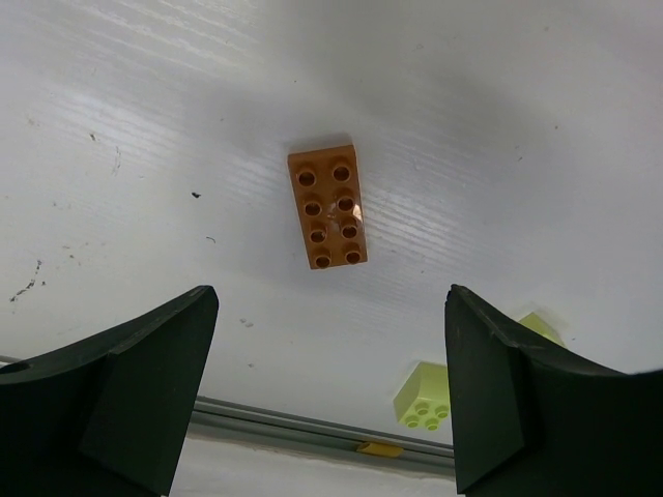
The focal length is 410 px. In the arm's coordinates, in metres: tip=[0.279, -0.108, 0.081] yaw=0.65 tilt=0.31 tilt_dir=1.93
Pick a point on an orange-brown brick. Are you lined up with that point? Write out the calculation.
Orange-brown brick: pixel (323, 175)
Going straight down, the gripper lands at: (308, 218)
Offset right in the picture ≈ 0.007 m
Offset up in the picture ≈ 0.022 m
Picture right, in the arm's axes = (cos(yaw), sin(yaw)) = (cos(0.65), sin(0.65)) = (0.796, 0.605)
Picture up, in the arm's axes = (-sin(yaw), cos(yaw)) = (-0.605, 0.796)
Move = offset right × picture right + offset up × picture up = 0.007 × (0.796, 0.605) + 0.022 × (-0.605, 0.796) = (-0.008, 0.022) m
Target = tip + move = (0.279, -0.108) + (-0.008, 0.022) = (0.271, -0.086) m
Length of the move = √((-0.008)² + 0.022²) = 0.023 m
Lined up (within 0.02 m)? 0.023 ≥ 0.02, so no
